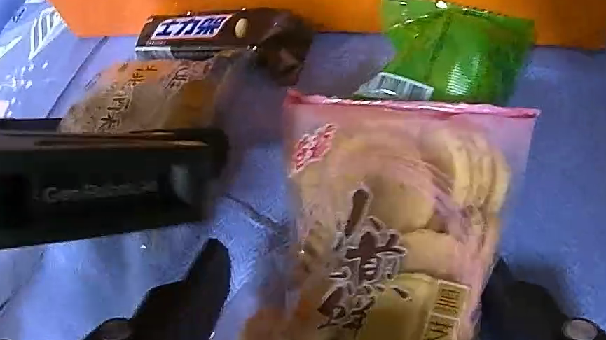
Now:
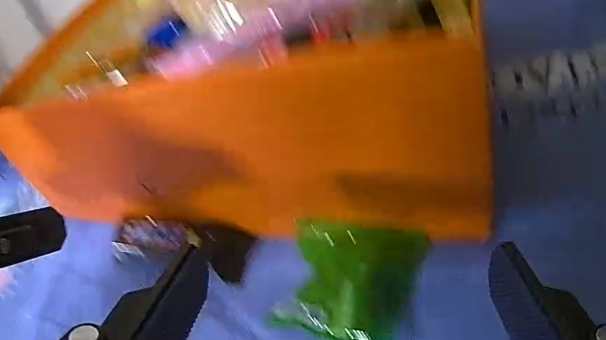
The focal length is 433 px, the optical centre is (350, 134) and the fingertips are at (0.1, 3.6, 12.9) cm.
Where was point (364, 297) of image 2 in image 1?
[463, 74]
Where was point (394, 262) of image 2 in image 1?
[503, 43]
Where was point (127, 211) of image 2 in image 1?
[163, 13]
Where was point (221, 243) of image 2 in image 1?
[276, 29]
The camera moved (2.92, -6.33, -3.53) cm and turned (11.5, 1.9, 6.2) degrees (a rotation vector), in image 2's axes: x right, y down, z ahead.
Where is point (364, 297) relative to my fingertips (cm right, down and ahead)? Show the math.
Match in image 1: (463, 74)
Lens distortion: too large to triangulate
Depth ~ 17.3 cm
Right of the camera ~ 0.6 cm
Down from the camera ~ 6.9 cm
Offset = (right, down, depth) - fingertips = (0.6, 6.9, 17.3) - (0.1, 3.6, 12.9) = (0.5, 3.3, 4.4) cm
Would closing now pinch that exact spot? no
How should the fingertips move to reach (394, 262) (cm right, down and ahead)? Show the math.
Match in image 1: (503, 43)
Lens distortion: small
Without the rotation = (503, 43) rotated by (-11.5, -1.9, -6.2) degrees = (478, 117)
Parallax in y = 117 - 262 = -145 px
Pixels from centre = 117 - 134 = -17 px
Depth = (focal length * move down - pixels from centre * move ahead) / parallax = (433 * (-6.33) - (-17) * (-3.53)) / (-145) = (-2740.89 - 60.01) / (-145) = -2800.9 / (-145) = 19.3 cm
Right of the camera ~ 2.0 cm
Down from the camera ~ 5.9 cm
Offset = (right, down, depth) - fingertips = (2.0, 5.9, 19.3) - (0.1, 3.6, 12.9) = (1.9, 2.3, 6.4) cm
Would closing now pinch that exact spot? no
